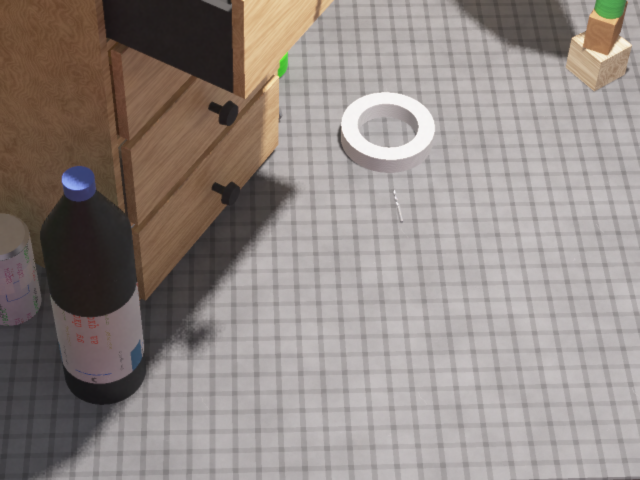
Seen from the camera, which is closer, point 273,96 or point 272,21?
point 272,21

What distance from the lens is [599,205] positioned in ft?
5.900

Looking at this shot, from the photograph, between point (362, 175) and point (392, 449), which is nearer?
point (392, 449)

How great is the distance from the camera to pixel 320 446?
157.0cm

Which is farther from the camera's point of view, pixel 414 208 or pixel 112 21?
pixel 414 208

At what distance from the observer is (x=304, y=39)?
1.971m

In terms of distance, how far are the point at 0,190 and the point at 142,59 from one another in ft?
1.010

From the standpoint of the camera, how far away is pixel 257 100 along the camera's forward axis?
5.634ft

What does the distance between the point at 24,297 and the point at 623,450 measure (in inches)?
26.10

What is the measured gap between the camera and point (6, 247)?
5.160 feet

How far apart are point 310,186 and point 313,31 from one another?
0.906 ft

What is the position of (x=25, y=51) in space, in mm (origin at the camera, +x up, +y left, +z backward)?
(181, 283, -1437)

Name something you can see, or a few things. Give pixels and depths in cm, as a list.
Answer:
- bottle (94, 292): 144.7 cm
- block (602, 32): 186.5 cm

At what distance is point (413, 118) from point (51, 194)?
19.41 inches

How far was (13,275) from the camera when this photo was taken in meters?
1.591

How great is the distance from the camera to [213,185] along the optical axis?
5.584ft

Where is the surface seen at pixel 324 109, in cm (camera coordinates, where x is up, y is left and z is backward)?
(16.5, -0.6, -188.9)

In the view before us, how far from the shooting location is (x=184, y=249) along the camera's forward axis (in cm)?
170.9
